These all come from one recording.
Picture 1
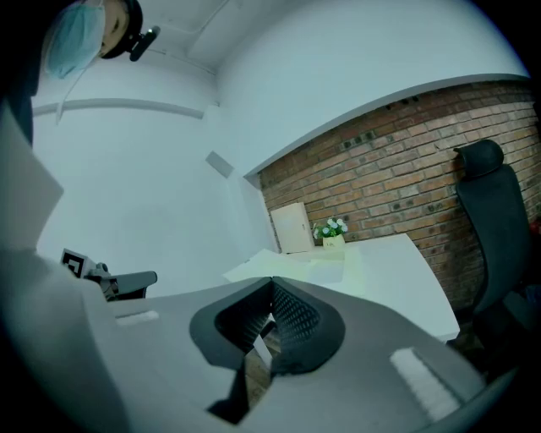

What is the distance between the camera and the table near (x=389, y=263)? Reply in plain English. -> The distance between the camera and the table near (x=389, y=263) comes out to 0.349 m.
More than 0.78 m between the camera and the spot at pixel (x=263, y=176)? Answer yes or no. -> yes
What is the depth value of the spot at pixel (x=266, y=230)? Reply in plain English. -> The distance from the camera to the spot at pixel (x=266, y=230) is 1.032 m.
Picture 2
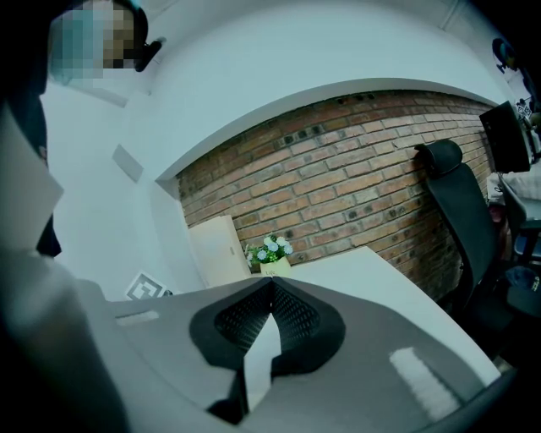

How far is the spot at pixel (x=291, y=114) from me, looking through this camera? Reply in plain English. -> The image puts the spot at pixel (x=291, y=114) at a depth of 0.512 m.
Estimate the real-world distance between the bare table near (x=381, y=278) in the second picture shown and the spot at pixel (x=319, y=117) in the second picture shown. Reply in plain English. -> The distance from the bare table near (x=381, y=278) in the second picture shown to the spot at pixel (x=319, y=117) in the second picture shown is 0.658 m.
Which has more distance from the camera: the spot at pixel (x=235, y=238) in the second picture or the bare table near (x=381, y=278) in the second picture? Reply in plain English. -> In terms of distance to the camera, between the bare table near (x=381, y=278) in the second picture and the spot at pixel (x=235, y=238) in the second picture the larger belongs to the spot at pixel (x=235, y=238) in the second picture.
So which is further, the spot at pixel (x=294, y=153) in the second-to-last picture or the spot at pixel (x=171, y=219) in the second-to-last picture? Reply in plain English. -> Of the spot at pixel (x=294, y=153) in the second-to-last picture and the spot at pixel (x=171, y=219) in the second-to-last picture, the one farther from the camera is the spot at pixel (x=294, y=153) in the second-to-last picture.
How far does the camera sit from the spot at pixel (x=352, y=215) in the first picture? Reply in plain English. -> The estimated depth of the spot at pixel (x=352, y=215) in the first picture from the camera is 0.667 m.
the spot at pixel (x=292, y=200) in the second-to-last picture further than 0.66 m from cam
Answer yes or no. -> yes
